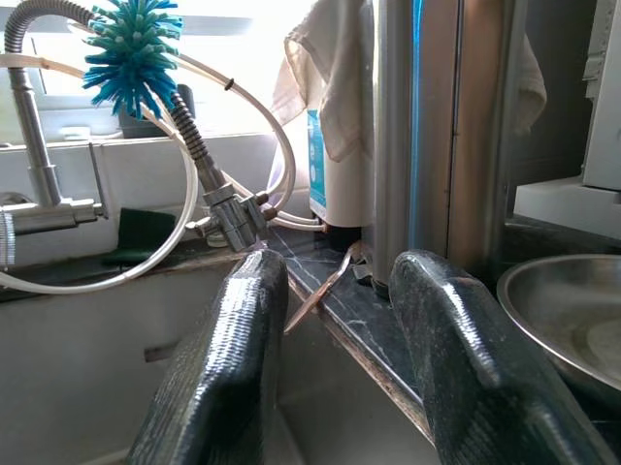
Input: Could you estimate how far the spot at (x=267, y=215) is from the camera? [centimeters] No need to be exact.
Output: Approximately 33cm
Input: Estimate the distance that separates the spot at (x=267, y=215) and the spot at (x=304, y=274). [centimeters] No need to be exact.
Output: Approximately 8cm
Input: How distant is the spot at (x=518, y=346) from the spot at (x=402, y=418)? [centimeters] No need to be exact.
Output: Approximately 18cm
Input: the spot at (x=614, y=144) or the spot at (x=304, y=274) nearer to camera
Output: The spot at (x=304, y=274)
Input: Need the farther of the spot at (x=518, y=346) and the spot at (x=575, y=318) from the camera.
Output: The spot at (x=575, y=318)
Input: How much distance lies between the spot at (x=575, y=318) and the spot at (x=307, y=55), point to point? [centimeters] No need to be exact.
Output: Approximately 33cm
